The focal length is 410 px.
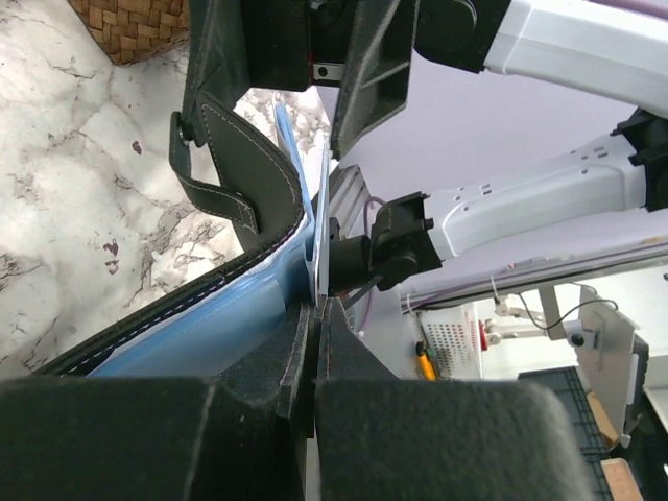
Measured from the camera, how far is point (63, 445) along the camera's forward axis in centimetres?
3.1

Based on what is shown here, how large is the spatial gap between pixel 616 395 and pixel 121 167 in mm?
779

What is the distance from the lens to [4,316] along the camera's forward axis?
18.3 centimetres

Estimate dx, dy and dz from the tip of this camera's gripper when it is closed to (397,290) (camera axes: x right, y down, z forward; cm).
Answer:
(12.7, 5.2, 67.7)

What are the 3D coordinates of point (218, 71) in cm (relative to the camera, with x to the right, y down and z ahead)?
(-6.2, -9.6, 21.3)

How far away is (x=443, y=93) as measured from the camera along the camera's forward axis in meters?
0.66

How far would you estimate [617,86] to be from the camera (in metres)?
0.30

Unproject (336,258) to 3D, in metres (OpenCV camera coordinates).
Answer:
(-0.001, 0.003, 0.473)

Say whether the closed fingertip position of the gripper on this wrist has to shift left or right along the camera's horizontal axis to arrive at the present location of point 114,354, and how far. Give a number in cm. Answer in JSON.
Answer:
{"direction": "left", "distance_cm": 4.7}

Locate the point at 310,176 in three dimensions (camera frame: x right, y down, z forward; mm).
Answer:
(-37, -107, 557)

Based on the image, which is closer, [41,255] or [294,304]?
[294,304]

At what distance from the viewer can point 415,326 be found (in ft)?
2.98

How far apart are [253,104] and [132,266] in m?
0.27

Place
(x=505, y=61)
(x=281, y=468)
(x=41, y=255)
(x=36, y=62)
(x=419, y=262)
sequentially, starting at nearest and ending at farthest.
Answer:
(x=281, y=468), (x=41, y=255), (x=36, y=62), (x=505, y=61), (x=419, y=262)

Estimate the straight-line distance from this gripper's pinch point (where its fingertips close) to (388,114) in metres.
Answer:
0.13

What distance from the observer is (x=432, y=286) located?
0.83 metres

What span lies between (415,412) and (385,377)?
4.6 centimetres

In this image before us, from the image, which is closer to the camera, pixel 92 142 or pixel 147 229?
pixel 92 142

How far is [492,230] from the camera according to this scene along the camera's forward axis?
40.9 centimetres

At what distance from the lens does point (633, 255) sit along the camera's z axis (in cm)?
70.2

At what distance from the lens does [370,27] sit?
184mm

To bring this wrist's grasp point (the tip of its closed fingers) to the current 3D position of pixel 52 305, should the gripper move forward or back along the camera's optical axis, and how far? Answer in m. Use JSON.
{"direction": "forward", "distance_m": 0.054}

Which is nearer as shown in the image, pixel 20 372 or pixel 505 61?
pixel 20 372

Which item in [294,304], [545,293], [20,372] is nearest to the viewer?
[294,304]

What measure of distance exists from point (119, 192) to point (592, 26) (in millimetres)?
336

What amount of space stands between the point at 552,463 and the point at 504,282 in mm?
794

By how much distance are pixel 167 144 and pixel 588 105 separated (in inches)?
24.48
